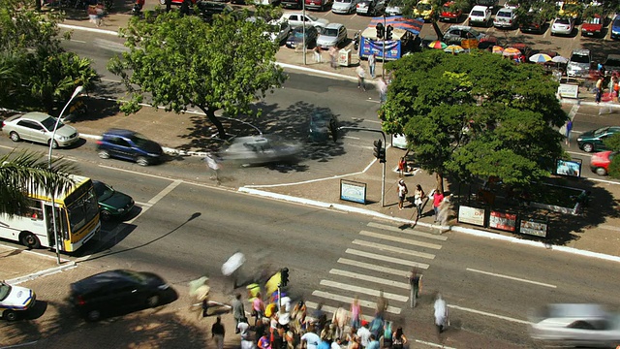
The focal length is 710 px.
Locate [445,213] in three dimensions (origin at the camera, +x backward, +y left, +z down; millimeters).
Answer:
(-31906, -6061, 1760)

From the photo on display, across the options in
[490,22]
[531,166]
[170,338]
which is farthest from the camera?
[490,22]

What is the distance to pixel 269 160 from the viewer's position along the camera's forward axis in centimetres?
3806

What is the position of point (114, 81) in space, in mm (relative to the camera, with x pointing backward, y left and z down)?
(-49562, 13599, -6445)

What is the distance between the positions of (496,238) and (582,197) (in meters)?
5.86

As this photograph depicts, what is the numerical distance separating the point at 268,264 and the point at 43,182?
10.6 m

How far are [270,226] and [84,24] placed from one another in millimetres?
35752

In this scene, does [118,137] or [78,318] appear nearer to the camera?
[78,318]

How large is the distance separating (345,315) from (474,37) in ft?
121

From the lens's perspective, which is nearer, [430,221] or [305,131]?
[430,221]

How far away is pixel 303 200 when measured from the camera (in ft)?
114

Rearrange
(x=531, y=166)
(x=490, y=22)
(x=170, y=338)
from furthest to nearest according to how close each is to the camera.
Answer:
1. (x=490, y=22)
2. (x=531, y=166)
3. (x=170, y=338)

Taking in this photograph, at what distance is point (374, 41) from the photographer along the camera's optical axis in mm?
52250

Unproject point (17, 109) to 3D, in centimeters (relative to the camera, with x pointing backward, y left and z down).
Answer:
(-4334, 1779, -398)

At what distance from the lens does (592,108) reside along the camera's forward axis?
46625 millimetres

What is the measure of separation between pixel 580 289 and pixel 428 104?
10038 millimetres

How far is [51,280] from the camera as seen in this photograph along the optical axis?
27828mm

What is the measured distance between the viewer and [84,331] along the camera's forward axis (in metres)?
24.8

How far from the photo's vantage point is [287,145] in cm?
3841

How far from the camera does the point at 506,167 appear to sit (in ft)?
96.3

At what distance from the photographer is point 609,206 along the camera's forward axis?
114 ft

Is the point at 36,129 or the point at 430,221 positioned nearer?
the point at 430,221

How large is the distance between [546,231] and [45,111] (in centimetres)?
3012
